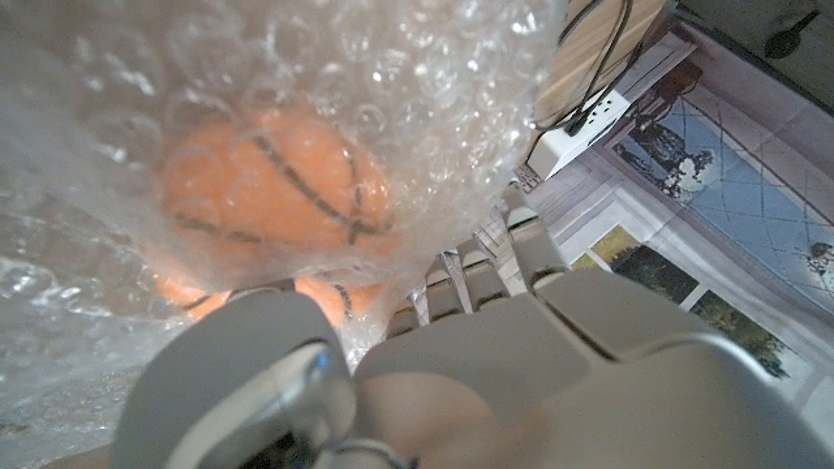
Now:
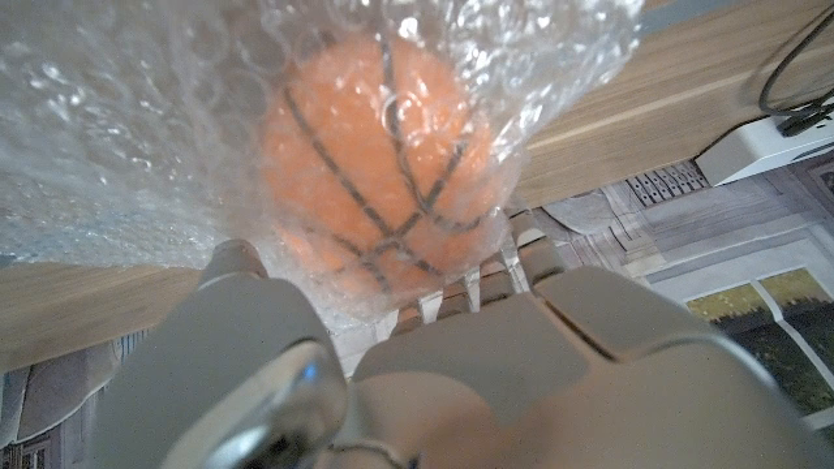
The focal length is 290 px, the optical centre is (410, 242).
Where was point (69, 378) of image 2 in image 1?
out of view
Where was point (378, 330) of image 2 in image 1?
hidden
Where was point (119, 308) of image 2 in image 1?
out of view
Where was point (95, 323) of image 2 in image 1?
out of view
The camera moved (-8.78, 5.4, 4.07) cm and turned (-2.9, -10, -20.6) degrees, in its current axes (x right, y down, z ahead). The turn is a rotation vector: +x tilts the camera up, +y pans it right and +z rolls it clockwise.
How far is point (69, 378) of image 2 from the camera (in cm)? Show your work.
Match in image 1: out of view, so can't triangulate
Depth by eye ≈ 53.4 cm
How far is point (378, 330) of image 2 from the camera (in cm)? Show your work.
Match in image 1: hidden, so can't triangulate
Depth by eye ≈ 43.1 cm
